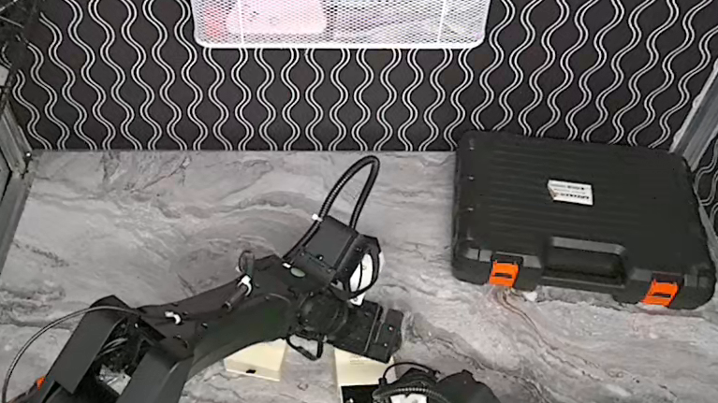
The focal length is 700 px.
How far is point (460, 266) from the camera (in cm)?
103.0
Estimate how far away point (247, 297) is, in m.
0.641
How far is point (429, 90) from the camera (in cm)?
117.2
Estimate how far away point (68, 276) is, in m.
1.075
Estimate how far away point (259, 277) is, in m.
0.686
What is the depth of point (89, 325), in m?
0.537
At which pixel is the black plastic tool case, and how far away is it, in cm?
(529, 213), 106.5 cm
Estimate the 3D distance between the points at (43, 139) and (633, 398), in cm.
105.3
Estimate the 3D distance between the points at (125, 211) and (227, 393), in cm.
37.5
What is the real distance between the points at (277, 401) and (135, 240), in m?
0.366
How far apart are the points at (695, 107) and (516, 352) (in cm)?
56.4
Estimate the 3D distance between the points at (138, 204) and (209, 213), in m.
0.124
